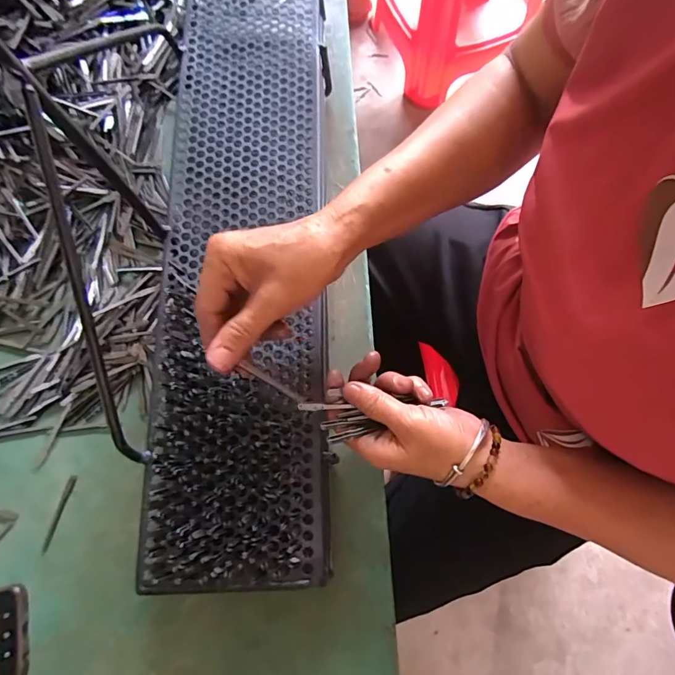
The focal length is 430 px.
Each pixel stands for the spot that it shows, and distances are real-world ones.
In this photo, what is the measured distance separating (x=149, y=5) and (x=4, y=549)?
62.4cm

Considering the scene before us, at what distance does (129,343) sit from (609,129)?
0.44 metres

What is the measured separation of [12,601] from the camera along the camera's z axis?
40.0 centimetres

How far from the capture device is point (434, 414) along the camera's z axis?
300 mm

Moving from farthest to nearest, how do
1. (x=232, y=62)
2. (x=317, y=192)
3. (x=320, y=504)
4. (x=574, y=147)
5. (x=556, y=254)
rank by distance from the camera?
1. (x=232, y=62)
2. (x=317, y=192)
3. (x=320, y=504)
4. (x=556, y=254)
5. (x=574, y=147)

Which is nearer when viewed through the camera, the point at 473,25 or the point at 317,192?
the point at 317,192

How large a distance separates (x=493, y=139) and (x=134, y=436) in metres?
0.42

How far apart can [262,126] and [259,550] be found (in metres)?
0.39

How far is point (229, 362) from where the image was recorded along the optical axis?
0.948 feet

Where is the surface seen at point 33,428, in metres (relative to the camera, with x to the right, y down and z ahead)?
(-0.288, 0.091, 0.451)

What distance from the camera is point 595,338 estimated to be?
0.802ft

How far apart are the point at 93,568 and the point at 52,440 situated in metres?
0.13

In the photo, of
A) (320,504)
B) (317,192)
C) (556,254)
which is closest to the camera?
(556,254)

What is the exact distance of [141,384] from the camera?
17.93 inches

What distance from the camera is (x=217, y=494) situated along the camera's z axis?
34.0 centimetres

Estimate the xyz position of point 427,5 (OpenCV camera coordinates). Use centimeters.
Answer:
(23.2, -81.2, 109.2)

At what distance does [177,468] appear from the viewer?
34.9 centimetres

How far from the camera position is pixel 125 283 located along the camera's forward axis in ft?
1.61

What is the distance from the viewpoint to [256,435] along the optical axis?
1.169 feet

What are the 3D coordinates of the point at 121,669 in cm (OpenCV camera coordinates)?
(-18.1, 28.5, 37.7)

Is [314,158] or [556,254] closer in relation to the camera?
[556,254]

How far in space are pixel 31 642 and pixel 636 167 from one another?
57.2cm

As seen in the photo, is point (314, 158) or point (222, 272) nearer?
point (222, 272)
